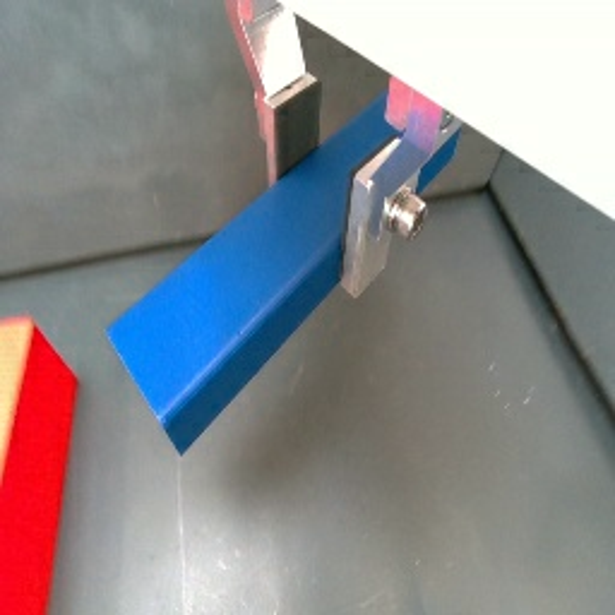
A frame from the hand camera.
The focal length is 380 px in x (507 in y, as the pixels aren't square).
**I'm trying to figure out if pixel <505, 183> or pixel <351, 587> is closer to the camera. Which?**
pixel <351, 587>

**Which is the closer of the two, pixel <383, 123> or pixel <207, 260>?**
pixel <207, 260>

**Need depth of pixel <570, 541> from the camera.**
0.193 m

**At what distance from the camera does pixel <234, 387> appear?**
0.126 m

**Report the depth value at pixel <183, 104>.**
0.252 m

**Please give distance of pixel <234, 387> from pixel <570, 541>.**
0.189 m

